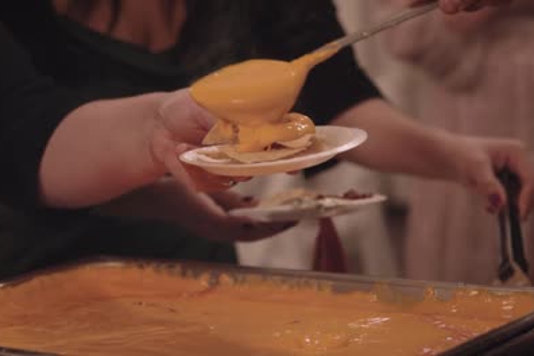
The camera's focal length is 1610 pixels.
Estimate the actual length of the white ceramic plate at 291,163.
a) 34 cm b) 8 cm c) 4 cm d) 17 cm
d)
